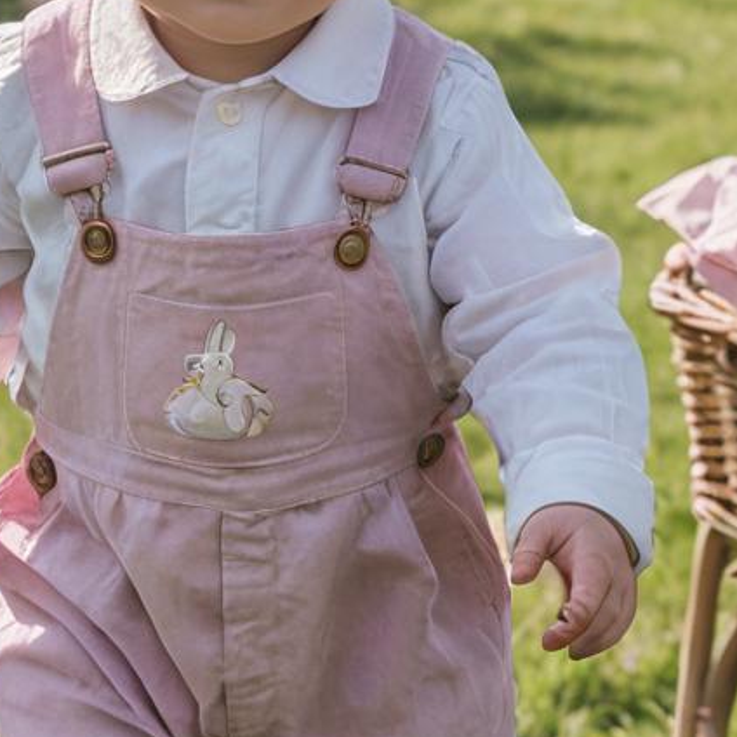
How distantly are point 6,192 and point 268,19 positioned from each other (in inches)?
13.2

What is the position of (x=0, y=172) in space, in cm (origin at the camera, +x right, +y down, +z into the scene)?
(-36, -19, 238)

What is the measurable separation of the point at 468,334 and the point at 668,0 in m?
5.06

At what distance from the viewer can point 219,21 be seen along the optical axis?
2235 millimetres

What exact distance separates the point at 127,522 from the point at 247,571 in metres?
0.13

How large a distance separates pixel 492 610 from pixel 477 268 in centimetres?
40

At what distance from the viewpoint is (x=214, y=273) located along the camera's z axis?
7.42 feet

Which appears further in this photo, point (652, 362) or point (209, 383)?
point (652, 362)

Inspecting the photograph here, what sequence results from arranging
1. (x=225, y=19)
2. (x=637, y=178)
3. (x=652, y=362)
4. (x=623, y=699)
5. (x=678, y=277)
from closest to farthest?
1. (x=225, y=19)
2. (x=678, y=277)
3. (x=623, y=699)
4. (x=652, y=362)
5. (x=637, y=178)

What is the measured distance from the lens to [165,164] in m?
2.31

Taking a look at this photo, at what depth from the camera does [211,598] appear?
7.60ft

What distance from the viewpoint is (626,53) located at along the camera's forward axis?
654cm

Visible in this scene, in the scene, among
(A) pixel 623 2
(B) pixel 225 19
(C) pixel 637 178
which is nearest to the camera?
(B) pixel 225 19

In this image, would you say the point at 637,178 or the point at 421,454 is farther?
the point at 637,178

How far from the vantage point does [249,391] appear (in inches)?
89.5

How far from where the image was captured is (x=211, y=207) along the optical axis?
7.48ft

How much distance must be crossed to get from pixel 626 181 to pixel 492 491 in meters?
1.38

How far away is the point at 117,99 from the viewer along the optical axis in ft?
7.64

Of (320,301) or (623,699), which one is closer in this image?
(320,301)

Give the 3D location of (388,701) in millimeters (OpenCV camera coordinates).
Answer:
(20, 330, 2409)

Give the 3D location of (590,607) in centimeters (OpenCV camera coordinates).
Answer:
(20, 21, 217)

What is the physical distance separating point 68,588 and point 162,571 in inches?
4.7

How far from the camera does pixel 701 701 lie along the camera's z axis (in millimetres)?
3091
